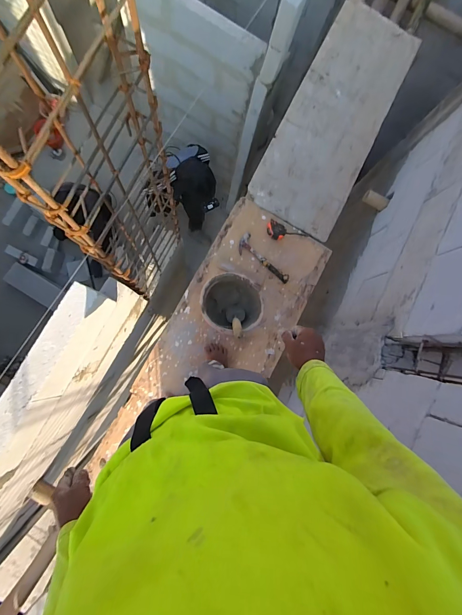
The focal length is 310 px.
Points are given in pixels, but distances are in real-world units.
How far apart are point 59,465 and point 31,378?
101.4cm

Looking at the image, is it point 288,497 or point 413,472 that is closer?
point 288,497

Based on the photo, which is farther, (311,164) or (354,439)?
(311,164)

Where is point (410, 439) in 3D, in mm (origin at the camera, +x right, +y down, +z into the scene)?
(383, 283, 658)

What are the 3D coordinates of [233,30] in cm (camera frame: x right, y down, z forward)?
(1.6, -152.4, 169.1)

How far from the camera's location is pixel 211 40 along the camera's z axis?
1.790 meters

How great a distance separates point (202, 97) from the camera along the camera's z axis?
2299 mm

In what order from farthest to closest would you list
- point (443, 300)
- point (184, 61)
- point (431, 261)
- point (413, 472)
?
1. point (184, 61)
2. point (431, 261)
3. point (443, 300)
4. point (413, 472)

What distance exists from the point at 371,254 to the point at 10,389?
4.714ft

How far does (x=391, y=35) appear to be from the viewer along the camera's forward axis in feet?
5.328

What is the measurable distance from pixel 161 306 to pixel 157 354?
711mm

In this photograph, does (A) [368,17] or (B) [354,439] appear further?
(A) [368,17]

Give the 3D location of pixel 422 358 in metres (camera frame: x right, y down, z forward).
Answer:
(0.529, 0.142, 0.850)

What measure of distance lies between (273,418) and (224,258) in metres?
1.058

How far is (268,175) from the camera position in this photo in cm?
143.9

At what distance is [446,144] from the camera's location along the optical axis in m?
1.277

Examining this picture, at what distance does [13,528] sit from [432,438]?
1742 millimetres

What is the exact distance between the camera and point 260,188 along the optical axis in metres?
1.443

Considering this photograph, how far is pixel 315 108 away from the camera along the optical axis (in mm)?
1505

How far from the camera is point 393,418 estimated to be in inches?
29.24

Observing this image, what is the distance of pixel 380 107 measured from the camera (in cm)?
157.5

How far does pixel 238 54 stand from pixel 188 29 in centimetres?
34.3

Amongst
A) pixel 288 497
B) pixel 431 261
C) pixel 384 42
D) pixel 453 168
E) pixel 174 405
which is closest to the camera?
pixel 288 497
